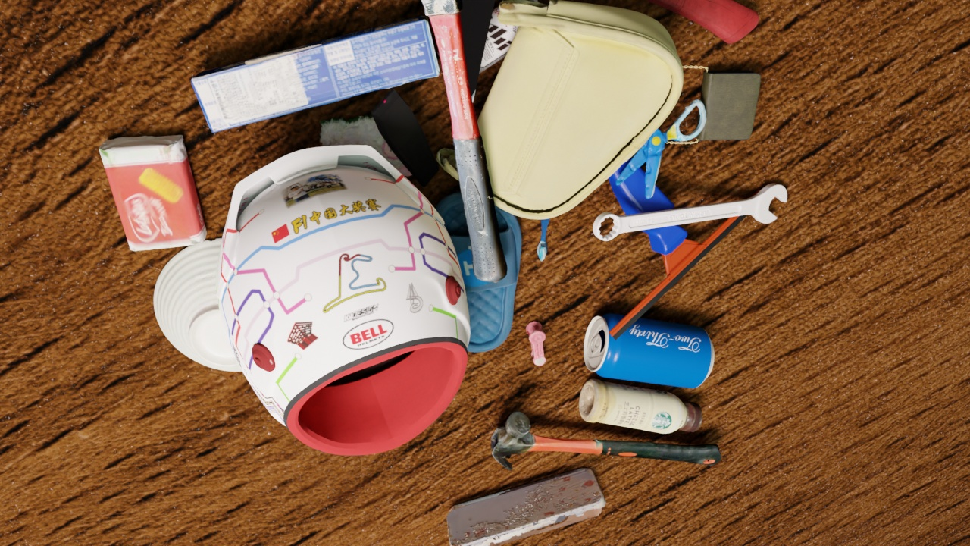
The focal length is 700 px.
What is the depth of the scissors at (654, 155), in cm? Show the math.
Edges: (705, 108), (645, 189)
True span across the view ≈ 10.8 cm
Span in pixels = √((705 − 645)² + (189 − 108)²) = 101 px
Depth = focal length × true span / span in pixels = 700 × 10.8 / 101 = 74.9 cm
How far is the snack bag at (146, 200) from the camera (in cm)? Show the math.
Edges: (139, 136), (167, 247)
True span across the view ≈ 11.8 cm
Span in pixels = √((167 − 139)² + (247 − 136)²) = 114 px
Depth = focal length × true span / span in pixels = 700 × 11.8 / 114 = 72.5 cm
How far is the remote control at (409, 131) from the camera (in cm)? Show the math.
Edges: (382, 100), (432, 178)
True span across the view ≈ 9.3 cm
Span in pixels = √((432 − 382)² + (178 − 100)²) = 93 px
Depth = focal length × true span / span in pixels = 700 × 9.3 / 93 = 70.0 cm
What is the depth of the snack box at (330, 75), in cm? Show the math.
Edges: (199, 103), (434, 44)
True span across the view ≈ 23.4 cm
Span in pixels = √((434 − 199)² + (103 − 44)²) = 242 px
Depth = focal length × true span / span in pixels = 700 × 23.4 / 242 = 67.7 cm
